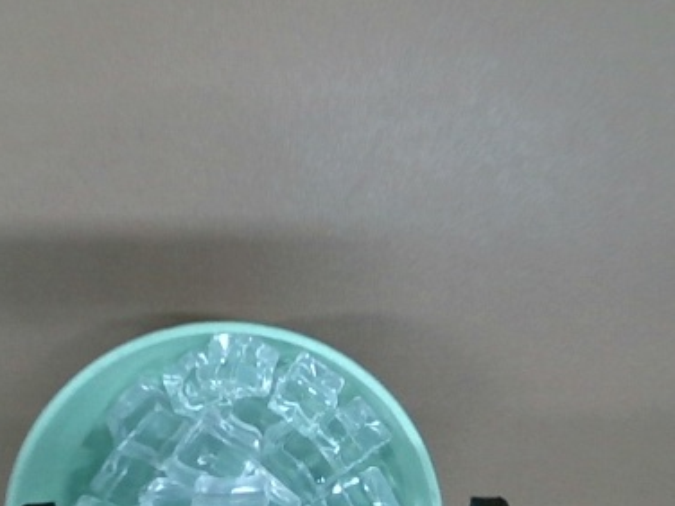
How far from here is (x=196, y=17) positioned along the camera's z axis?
24.9 cm

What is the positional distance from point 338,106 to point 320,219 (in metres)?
0.042

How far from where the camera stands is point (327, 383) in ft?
0.715

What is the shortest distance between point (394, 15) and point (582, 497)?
0.196 metres

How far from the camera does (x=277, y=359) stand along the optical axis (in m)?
0.217

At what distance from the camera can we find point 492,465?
0.873 feet

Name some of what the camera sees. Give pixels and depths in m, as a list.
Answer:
- ice (223, 487): 0.232 m

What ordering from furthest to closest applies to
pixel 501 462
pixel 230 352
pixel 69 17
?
pixel 501 462, pixel 69 17, pixel 230 352

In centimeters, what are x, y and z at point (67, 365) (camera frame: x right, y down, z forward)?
(-10.1, 4.2, 25.4)

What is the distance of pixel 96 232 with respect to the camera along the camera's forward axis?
0.252 meters

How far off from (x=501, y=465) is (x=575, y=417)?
34mm

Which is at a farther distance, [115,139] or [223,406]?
[115,139]

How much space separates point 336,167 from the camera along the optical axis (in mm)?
255

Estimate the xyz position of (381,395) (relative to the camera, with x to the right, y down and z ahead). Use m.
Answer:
(0.013, 0.042, 0.205)

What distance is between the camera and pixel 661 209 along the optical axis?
0.866ft

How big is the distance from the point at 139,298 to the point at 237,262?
0.128 ft

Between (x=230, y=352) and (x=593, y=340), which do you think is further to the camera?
(x=593, y=340)

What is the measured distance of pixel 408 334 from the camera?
26.1 centimetres
